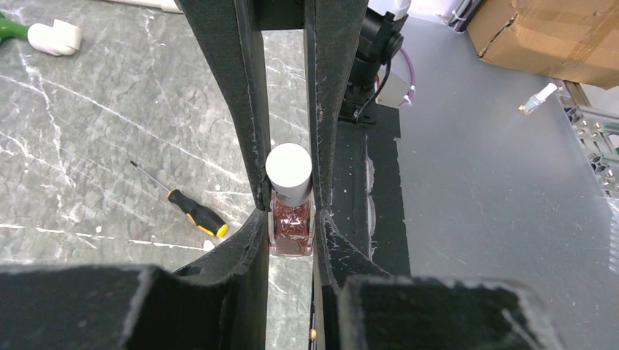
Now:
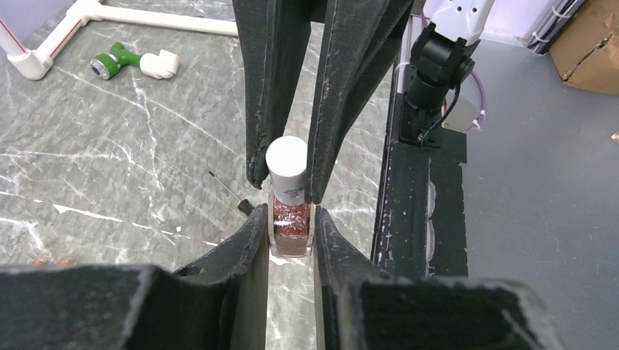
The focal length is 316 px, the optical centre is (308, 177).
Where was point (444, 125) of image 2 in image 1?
[377, 100]
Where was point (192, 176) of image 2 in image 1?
[110, 168]
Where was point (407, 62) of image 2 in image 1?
hidden
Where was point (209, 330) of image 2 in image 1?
on the gripper
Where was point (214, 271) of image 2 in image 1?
on the gripper
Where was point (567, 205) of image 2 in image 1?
[488, 172]
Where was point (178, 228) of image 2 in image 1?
[98, 228]
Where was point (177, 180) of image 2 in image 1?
[91, 174]
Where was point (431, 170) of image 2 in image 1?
[368, 147]
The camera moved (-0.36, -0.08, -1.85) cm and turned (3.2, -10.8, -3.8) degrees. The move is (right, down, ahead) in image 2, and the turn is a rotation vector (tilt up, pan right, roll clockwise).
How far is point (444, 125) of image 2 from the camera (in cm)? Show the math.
Same point in image 1: (377, 100)
Lens distortion: small
Without the rotation = (377, 100) rotated by (-3.2, 10.8, 3.8) degrees = (446, 121)
Disparity in y = 121 - 125 = -4 px, too small to triangulate
Depth ≈ 54.0 cm
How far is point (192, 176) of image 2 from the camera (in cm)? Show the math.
Same point in image 1: (110, 168)
Lens distortion: small
Without the rotation = (110, 168) rotated by (-3.2, 10.8, 3.8) degrees = (185, 176)
Disparity in x = 185 - 192 = -7 px, too small to triangulate
Depth ≈ 46.1 cm
